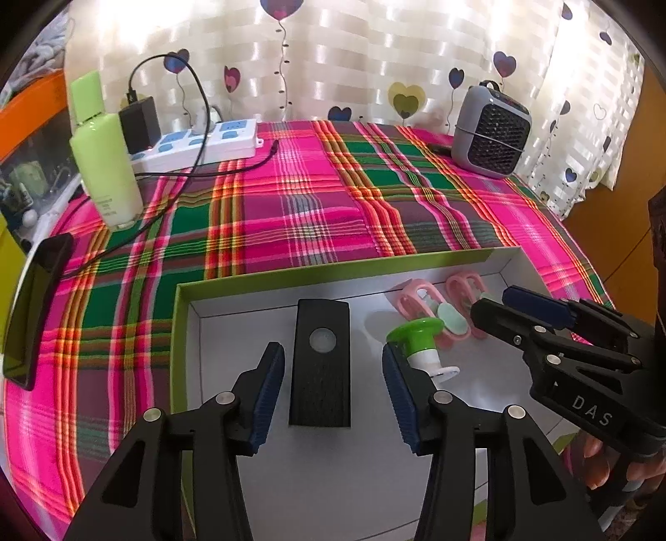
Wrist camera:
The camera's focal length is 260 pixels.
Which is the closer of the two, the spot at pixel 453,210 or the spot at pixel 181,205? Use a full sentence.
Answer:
From the camera's viewpoint, the closer of the spot at pixel 453,210 and the spot at pixel 181,205 is the spot at pixel 181,205.
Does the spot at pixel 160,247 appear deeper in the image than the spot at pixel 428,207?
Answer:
no
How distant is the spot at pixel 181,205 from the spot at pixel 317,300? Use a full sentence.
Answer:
The segment joining the spot at pixel 317,300 and the spot at pixel 181,205 has a length of 168 mm.
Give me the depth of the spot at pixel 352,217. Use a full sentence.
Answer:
By my estimate, the spot at pixel 352,217 is 205 mm from the camera.
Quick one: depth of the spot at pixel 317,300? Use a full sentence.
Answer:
The distance between the lens and the spot at pixel 317,300 is 132 mm.
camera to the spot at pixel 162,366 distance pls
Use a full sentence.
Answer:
The camera sees the spot at pixel 162,366 at a depth of 120 mm.
